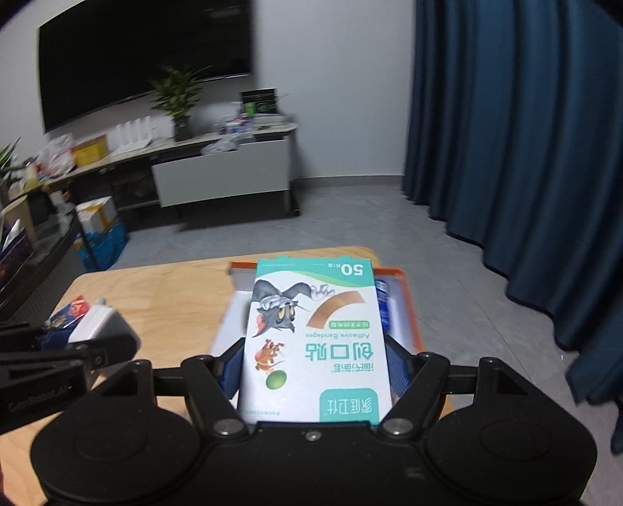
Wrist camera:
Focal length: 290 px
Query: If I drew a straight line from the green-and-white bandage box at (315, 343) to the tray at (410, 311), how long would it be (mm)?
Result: About 215 millimetres apart.
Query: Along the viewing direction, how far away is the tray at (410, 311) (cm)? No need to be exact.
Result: Maybe 31 centimetres.
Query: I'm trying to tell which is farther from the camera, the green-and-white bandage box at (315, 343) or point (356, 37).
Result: Point (356, 37) sits farther back.
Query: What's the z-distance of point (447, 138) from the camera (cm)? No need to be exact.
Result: About 121 centimetres.
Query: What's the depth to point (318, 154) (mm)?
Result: It's 1663 millimetres away.
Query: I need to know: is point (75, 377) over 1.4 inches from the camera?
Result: yep
